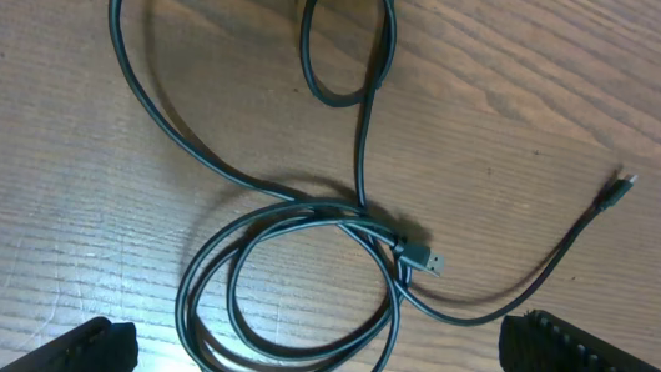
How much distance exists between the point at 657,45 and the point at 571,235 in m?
0.151

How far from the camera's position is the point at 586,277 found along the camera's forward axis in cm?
29.8

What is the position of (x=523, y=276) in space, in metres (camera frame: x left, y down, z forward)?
(-0.132, 0.062, 0.280)

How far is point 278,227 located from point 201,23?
113mm

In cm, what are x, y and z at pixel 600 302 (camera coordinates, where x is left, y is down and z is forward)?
(-20.1, 8.7, 30.4)

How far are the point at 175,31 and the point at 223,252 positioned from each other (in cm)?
11.6

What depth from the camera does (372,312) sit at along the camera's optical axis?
247mm

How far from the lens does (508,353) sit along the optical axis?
0.316 ft

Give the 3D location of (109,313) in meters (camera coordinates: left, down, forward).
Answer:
(0.113, 0.066, 0.201)

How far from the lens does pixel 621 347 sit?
0.315 m

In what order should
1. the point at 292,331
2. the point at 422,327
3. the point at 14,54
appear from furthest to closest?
the point at 422,327
the point at 292,331
the point at 14,54

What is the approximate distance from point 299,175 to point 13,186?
139 millimetres

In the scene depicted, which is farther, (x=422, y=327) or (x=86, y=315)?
(x=422, y=327)

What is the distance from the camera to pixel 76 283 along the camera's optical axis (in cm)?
19.6

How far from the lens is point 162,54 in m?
0.199

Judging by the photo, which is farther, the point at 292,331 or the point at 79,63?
the point at 292,331

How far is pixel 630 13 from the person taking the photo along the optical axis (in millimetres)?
288

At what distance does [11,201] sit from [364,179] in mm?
179

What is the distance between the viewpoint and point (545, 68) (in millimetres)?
270

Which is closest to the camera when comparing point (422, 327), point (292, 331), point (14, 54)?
point (14, 54)

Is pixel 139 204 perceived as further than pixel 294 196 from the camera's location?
No

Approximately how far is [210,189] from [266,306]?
73 millimetres

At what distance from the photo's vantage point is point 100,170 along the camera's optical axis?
7.67 inches
